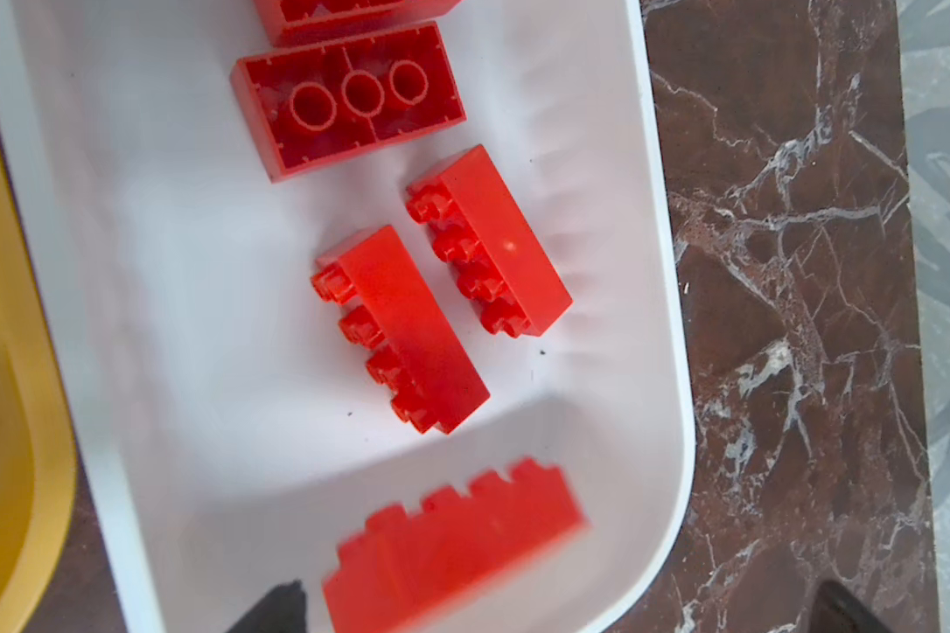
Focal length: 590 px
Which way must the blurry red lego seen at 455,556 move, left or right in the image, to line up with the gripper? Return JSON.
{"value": "right"}
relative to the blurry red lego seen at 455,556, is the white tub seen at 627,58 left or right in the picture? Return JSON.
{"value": "right"}
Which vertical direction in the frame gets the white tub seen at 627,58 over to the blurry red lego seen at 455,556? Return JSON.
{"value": "down"}
